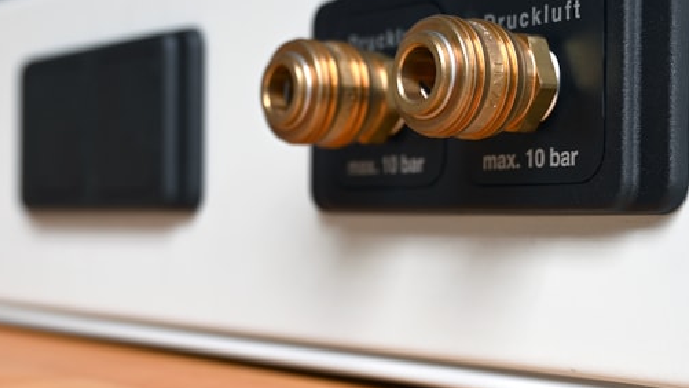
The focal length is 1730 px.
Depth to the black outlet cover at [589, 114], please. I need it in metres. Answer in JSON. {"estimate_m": 0.470}
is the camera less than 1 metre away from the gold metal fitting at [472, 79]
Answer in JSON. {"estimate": true}
